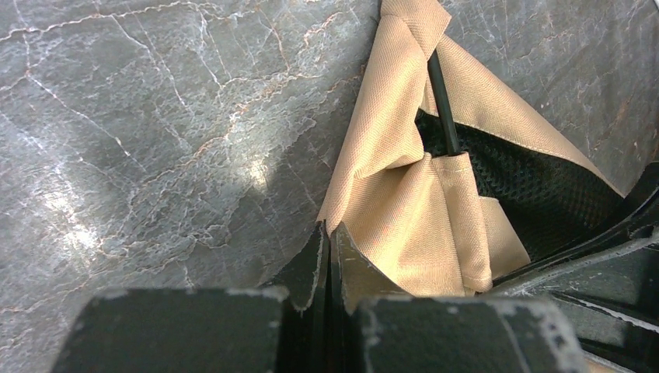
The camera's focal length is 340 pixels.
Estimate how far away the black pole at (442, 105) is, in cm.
16.5
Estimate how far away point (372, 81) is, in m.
0.150
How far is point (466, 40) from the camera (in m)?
0.192
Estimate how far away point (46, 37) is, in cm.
10.1
